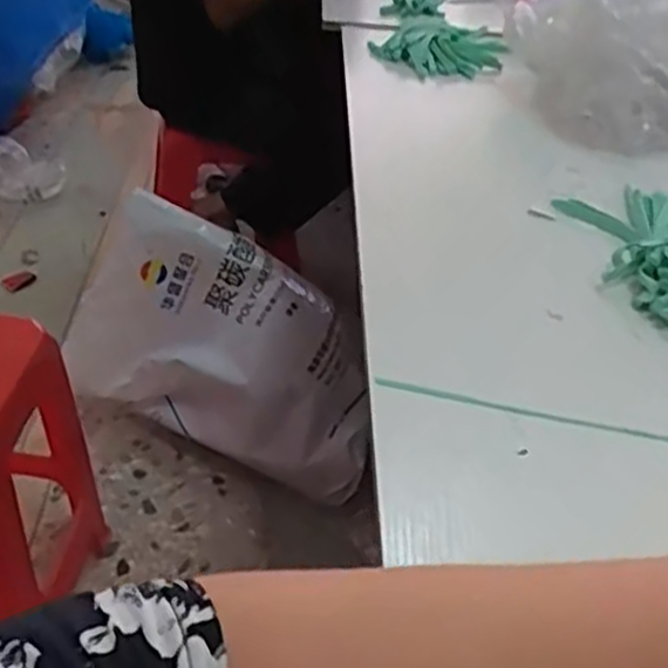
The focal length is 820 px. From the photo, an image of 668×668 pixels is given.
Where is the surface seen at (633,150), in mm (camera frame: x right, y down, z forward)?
(368, -226, 1008)

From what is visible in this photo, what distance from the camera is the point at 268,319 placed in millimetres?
1501

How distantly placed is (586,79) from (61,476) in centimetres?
104.7

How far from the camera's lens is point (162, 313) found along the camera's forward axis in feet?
5.148

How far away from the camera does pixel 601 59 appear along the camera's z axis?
39.30 inches

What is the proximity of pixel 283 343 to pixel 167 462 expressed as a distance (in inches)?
13.23

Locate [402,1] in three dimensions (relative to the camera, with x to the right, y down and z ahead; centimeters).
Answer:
(13.2, -63.9, 155.0)

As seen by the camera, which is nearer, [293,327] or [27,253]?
[293,327]

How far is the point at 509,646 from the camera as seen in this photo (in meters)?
0.272

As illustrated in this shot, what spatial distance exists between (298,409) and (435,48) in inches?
26.00

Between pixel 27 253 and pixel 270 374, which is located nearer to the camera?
pixel 270 374

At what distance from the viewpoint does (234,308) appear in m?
1.563

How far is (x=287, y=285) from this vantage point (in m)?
1.530

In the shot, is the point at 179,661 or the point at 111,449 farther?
the point at 111,449

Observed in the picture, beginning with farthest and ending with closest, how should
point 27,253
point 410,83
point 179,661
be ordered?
point 27,253, point 410,83, point 179,661

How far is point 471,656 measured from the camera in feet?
0.888

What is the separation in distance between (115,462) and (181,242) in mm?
449

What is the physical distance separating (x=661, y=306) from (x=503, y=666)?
508 millimetres

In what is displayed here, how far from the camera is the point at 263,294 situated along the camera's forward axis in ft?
4.955

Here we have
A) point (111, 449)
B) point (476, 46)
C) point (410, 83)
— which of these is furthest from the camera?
point (111, 449)

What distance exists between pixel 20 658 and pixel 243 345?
1.302 metres

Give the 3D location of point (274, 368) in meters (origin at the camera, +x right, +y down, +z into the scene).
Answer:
(-0.108, 0.063, 1.500)

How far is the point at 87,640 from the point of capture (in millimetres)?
242
